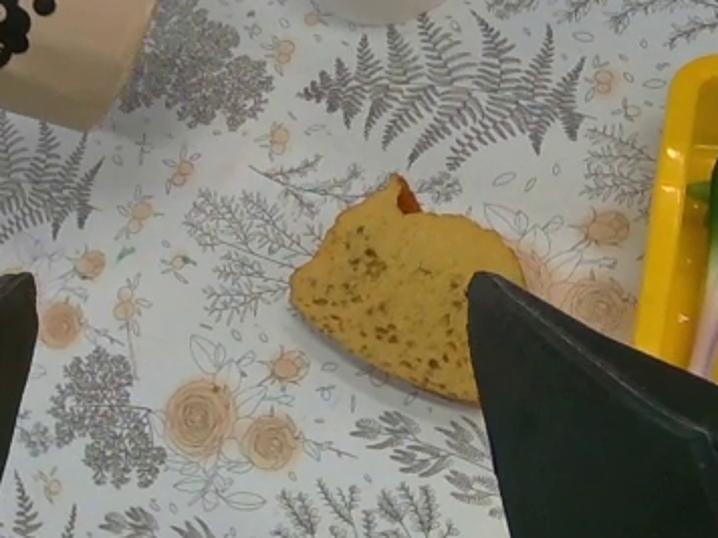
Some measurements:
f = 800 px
Which border of the image, left or right, is farther from the tan paper towel roll at (39, 35)?
A) right B) left
A) right
Which direction, right or left, would the tan paper towel roll at (39, 35) travel in this view if relocated to the gripper's other side?
A) left B) right
B) right
